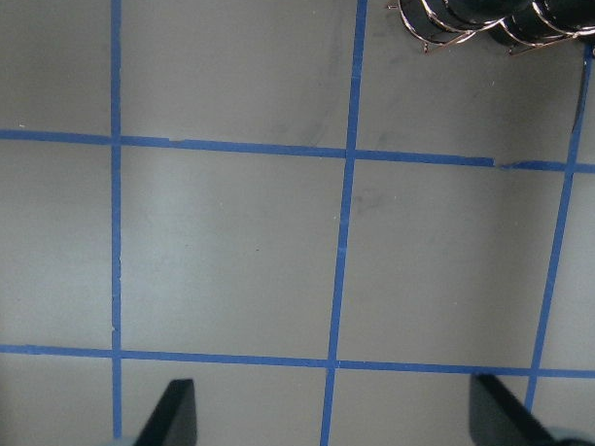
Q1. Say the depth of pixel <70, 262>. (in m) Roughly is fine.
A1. ~0.49m.

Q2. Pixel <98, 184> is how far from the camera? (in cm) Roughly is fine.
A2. ~47cm.

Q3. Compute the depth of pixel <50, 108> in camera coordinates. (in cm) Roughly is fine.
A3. ~46cm.

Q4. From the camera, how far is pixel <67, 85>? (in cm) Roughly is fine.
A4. ~45cm.

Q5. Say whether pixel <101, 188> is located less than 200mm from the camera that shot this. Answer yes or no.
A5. No.

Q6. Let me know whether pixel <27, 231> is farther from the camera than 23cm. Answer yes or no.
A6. Yes.

